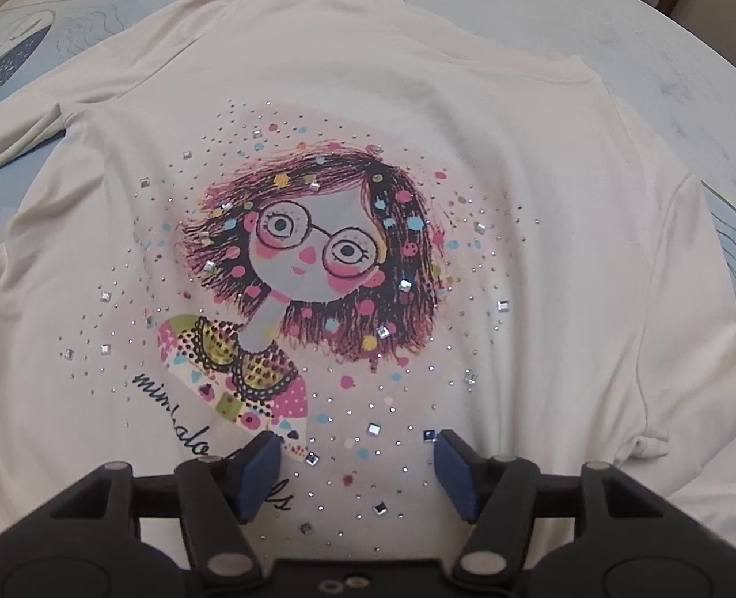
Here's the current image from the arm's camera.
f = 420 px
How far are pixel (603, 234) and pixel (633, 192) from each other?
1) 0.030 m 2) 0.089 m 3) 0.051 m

3) 0.051 m

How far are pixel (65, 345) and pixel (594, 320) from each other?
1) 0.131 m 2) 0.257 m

2) 0.257 m

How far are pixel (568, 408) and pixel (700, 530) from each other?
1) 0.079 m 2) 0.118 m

2) 0.118 m

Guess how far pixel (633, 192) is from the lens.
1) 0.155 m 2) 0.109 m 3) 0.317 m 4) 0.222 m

4) 0.222 m

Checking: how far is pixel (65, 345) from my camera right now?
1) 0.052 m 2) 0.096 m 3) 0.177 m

3) 0.177 m

